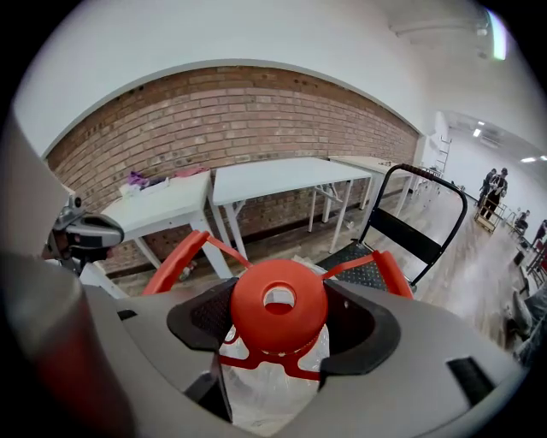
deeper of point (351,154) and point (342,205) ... point (351,154)
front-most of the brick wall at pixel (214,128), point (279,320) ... point (279,320)
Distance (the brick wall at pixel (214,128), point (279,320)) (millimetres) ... 1001
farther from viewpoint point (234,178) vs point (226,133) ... point (226,133)
